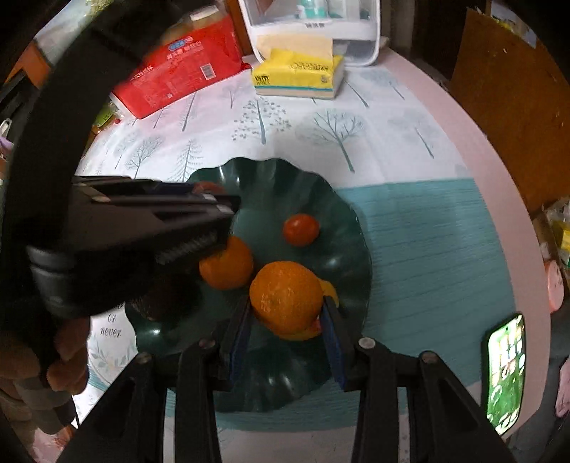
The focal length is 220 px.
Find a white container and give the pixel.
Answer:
[309,29]

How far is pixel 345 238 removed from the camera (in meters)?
0.171

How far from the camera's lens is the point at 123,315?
0.655 feet

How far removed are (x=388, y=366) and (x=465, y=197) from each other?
235 mm

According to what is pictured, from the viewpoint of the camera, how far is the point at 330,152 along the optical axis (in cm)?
23.3

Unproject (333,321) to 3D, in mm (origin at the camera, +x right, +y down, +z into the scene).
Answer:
(22, 35, 94)

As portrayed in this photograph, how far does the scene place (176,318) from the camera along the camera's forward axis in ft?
0.596

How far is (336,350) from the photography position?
0.080 meters

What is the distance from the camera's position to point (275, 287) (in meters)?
0.105

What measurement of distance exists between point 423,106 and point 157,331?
47.5 cm

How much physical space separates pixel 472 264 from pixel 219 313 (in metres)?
0.253

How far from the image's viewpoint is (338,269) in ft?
0.552

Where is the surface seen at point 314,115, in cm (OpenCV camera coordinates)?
(4.0, -18.0, 26.3)

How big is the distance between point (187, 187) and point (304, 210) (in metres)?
0.104

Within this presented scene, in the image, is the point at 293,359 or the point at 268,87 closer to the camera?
the point at 293,359

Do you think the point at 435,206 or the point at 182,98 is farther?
the point at 182,98

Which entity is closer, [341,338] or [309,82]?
[341,338]

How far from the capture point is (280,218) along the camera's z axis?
20.4cm

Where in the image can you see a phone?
(503,370)
